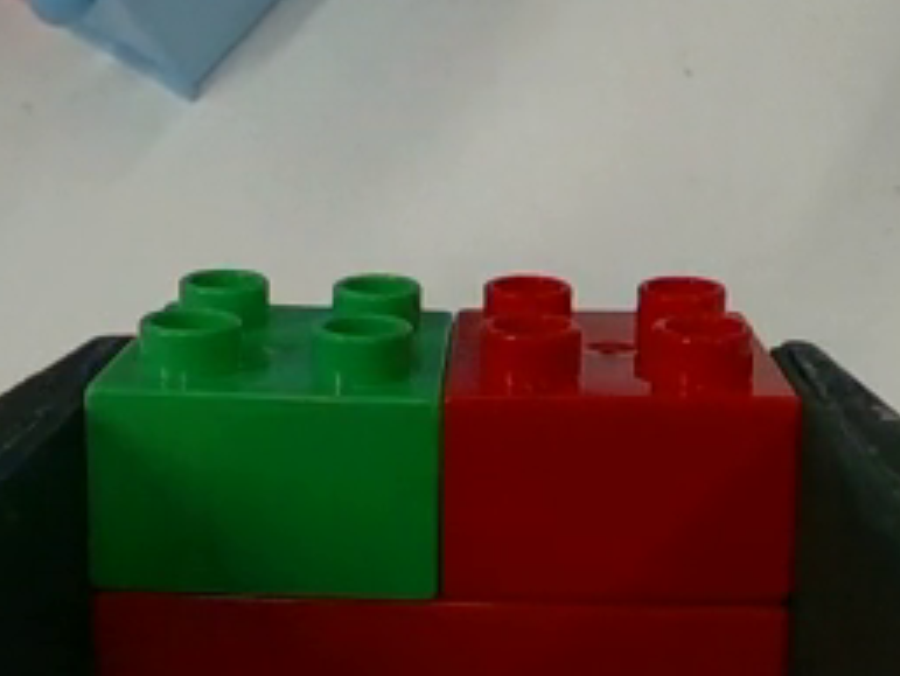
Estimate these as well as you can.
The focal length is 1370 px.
Estimate the real-world distance between the green brick seen at x=264, y=436 and the red lego seen at x=621, y=443. (in metres) Number only.
0.031
How wide is the red lego seen at x=621, y=443 from the gripper's point of view? (in metres) Number only.
0.031
I'd like to know the width of the green brick seen at x=264, y=436. (in metres) Number only.
0.031
